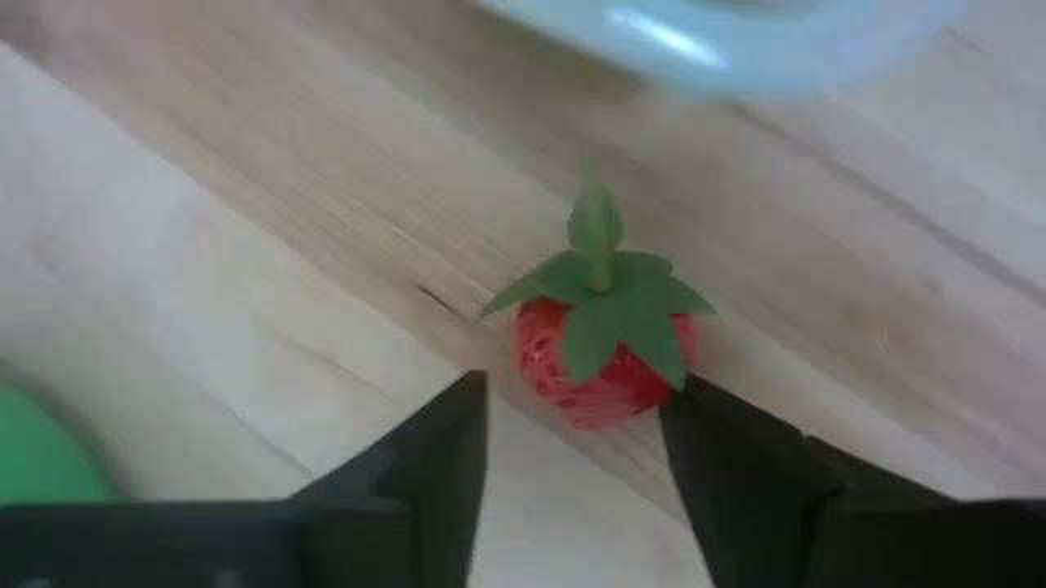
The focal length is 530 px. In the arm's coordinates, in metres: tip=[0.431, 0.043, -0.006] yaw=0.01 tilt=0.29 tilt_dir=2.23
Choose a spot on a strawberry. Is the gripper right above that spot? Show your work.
Strawberry: at (605, 320)
Going straight down, the gripper lands at: (576, 387)
Error right in the picture ≈ 0.006 m
Error up in the picture ≈ 0.018 m
Picture right, in the arm's axes = (cos(yaw), sin(yaw)) = (cos(0.01), sin(0.01)) = (1.000, 0.010)
Picture up, in the arm's axes = (-sin(yaw), cos(yaw)) = (-0.010, 1.000)
Move = error right * picture right + error up * picture up = 0.006 * (1.000, 0.010) + 0.018 * (-0.010, 1.000) = (0.006, 0.018) m
Target = tip + move = (0.431, 0.043) + (0.006, 0.018) = (0.437, 0.061) m
Length of the move = sqrt(0.006^2 + 0.018^2) = 0.019 m
Lined up (within 0.02 m)? 0.019 < 0.02, so yes
